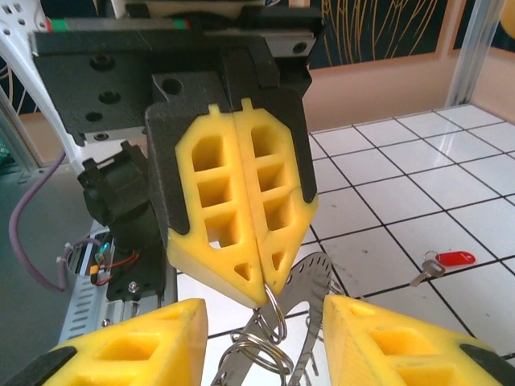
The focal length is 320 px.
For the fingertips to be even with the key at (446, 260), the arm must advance 10 in.
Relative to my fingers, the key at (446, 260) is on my right.
